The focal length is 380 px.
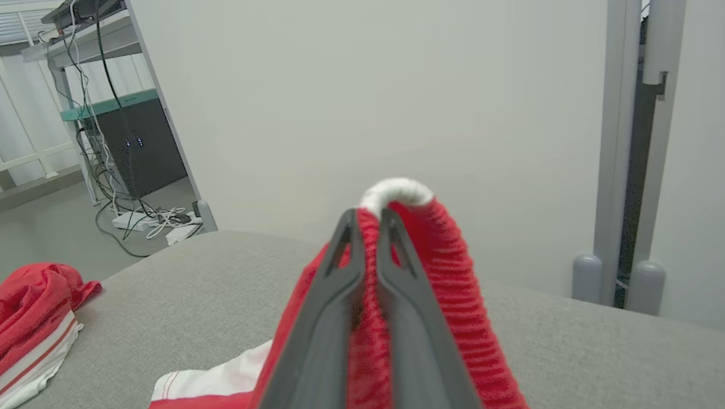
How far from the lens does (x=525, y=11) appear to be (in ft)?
1.554

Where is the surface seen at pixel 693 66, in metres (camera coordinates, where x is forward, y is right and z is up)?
(0.403, 0.377, 0.157)

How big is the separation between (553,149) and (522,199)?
9.0cm

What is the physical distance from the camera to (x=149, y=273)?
1.621 ft

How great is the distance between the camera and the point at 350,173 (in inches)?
29.38

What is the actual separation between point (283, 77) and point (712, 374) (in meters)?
0.742

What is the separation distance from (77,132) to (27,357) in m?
1.759

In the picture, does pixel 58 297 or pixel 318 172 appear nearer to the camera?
pixel 58 297

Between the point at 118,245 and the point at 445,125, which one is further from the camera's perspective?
the point at 118,245

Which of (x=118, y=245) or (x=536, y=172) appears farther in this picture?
(x=118, y=245)

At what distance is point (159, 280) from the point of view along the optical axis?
1.548 ft

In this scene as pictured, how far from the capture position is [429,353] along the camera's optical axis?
0.064 meters

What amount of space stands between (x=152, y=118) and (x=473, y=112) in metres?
1.698

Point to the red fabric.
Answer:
[450,267]

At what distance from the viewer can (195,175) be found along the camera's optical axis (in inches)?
42.01

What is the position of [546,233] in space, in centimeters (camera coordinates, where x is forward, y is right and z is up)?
(57.2, 28.4, -4.5)

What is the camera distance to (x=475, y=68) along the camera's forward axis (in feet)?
1.759

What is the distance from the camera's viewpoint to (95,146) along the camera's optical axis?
1.723 meters
